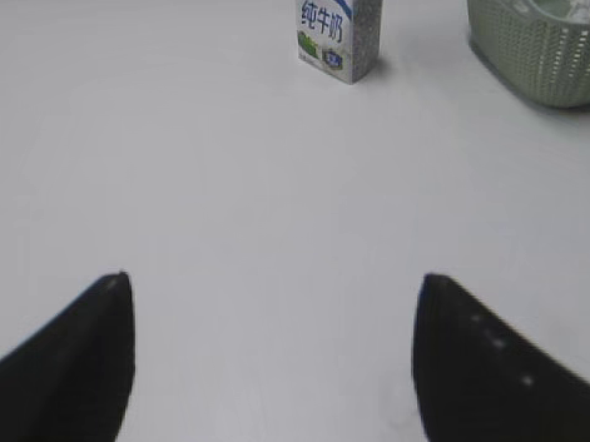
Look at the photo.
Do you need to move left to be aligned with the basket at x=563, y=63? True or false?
False
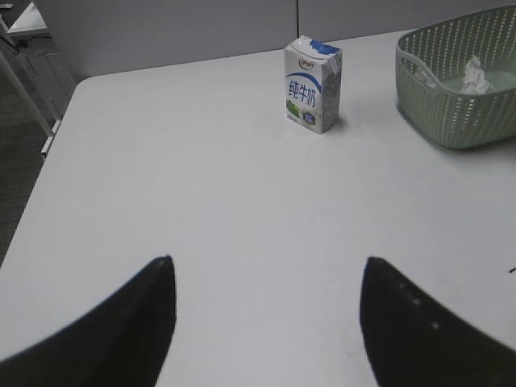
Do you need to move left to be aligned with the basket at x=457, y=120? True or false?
False
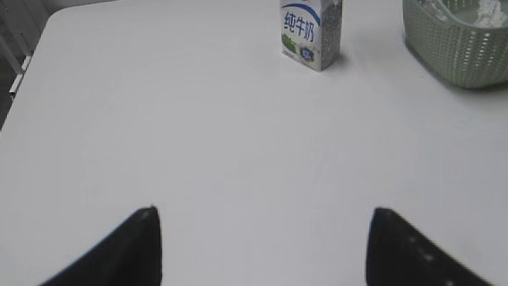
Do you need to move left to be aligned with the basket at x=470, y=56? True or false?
False
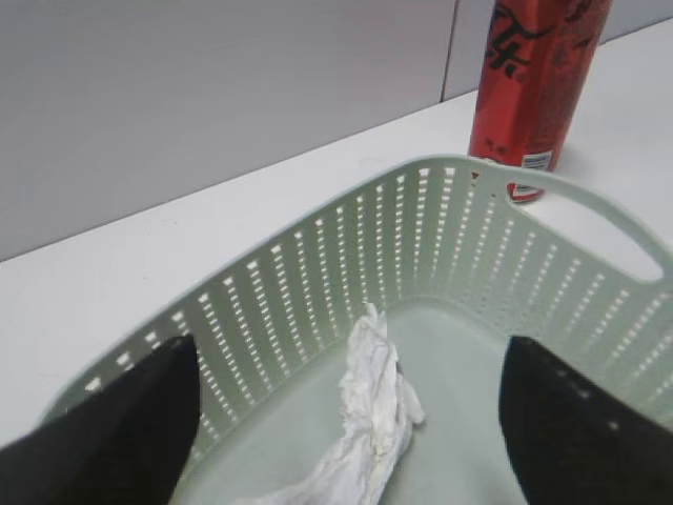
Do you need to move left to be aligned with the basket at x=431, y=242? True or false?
False
